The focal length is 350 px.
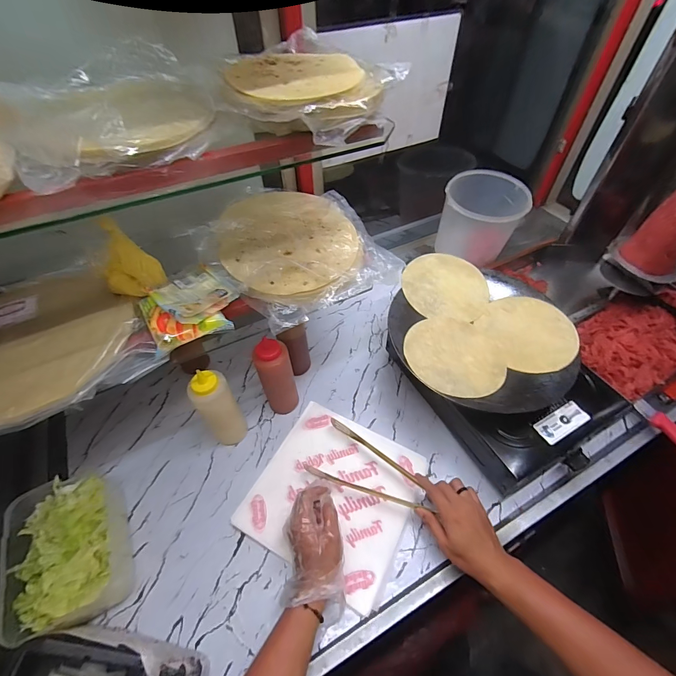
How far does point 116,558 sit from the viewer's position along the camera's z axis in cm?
51.6

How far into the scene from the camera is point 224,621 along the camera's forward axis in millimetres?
492

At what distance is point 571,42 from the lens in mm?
879

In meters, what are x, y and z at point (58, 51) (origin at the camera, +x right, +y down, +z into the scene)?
(-0.413, -0.423, 0.512)

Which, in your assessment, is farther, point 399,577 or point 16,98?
point 399,577

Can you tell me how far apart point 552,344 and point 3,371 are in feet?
2.673

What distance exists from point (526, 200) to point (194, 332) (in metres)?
0.832

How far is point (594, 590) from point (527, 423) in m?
1.202

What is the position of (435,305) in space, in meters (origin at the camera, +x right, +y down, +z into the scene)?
(0.194, -0.064, 0.687)

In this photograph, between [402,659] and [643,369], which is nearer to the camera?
[643,369]

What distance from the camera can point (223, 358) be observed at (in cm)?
77.8

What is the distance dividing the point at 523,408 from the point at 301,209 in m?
0.503

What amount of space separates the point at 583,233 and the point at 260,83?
0.986 metres

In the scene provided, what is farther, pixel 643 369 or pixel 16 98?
pixel 643 369

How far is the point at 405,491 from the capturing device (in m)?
0.595

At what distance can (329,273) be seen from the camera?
1.697 ft

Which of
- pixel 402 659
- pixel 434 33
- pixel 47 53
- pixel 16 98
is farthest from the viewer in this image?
pixel 402 659

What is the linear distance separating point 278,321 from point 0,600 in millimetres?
500

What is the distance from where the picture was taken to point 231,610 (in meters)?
0.500

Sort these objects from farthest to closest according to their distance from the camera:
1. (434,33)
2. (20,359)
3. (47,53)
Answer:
(434,33)
(47,53)
(20,359)

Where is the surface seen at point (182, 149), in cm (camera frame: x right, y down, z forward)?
(-15.4, -18.8, 34.4)

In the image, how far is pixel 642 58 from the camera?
0.784 m

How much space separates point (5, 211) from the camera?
0.314 metres
